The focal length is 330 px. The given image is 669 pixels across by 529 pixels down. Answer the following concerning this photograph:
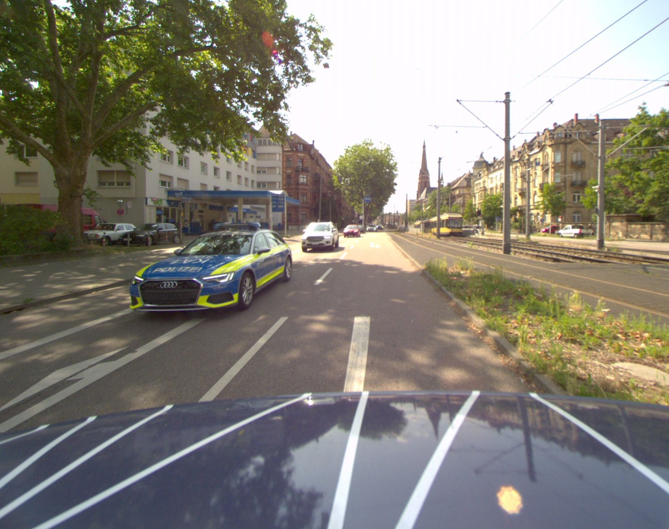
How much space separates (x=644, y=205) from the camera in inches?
1177

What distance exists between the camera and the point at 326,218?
2497 inches

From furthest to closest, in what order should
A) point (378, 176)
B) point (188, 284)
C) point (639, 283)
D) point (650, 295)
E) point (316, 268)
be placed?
point (378, 176) > point (316, 268) > point (639, 283) > point (650, 295) > point (188, 284)

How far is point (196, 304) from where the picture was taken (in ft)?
17.9

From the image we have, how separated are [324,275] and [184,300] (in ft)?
18.5

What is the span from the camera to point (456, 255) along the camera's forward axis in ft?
48.7

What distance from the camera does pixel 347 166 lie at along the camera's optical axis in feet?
236

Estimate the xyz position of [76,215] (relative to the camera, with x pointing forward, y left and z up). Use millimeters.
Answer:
(17136, 12506, 2478)

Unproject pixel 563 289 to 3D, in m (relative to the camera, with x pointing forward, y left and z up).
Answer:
(7.20, -5.33, -0.59)

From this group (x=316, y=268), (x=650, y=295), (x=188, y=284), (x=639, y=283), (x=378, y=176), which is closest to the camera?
(x=188, y=284)

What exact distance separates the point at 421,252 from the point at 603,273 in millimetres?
8179

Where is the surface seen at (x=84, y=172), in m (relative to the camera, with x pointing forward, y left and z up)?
(16.04, 11.55, 4.34)

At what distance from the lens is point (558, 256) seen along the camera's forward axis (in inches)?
592

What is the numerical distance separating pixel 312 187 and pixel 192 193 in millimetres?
37169

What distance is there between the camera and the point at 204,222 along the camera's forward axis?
45.5m

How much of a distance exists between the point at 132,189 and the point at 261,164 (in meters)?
32.5

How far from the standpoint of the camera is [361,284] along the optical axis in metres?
8.91

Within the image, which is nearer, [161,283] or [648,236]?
[161,283]

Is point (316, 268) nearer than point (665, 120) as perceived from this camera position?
Yes

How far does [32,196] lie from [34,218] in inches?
1226

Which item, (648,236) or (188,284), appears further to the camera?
(648,236)

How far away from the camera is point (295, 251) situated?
20.3 meters

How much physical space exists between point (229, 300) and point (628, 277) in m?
10.3
